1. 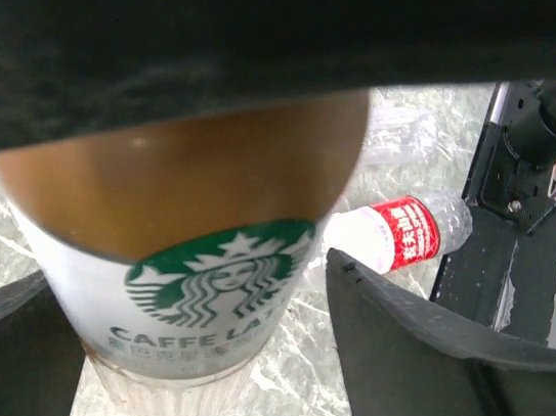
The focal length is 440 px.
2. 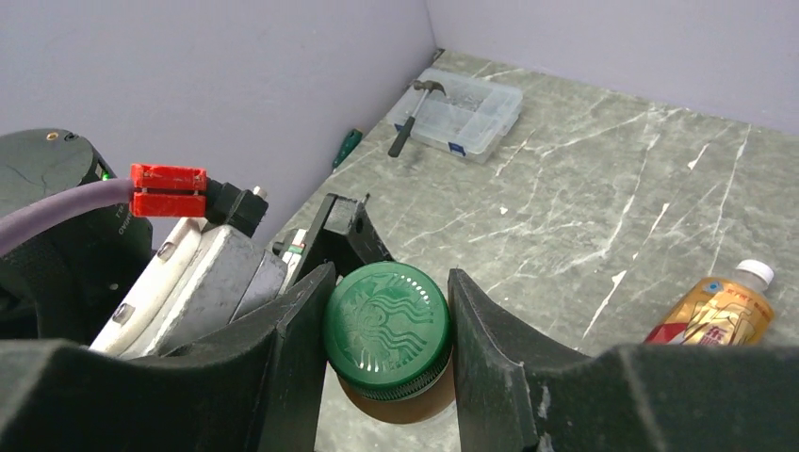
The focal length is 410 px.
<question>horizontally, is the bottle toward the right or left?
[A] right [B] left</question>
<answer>A</answer>
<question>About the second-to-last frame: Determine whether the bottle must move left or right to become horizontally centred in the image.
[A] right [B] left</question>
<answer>B</answer>
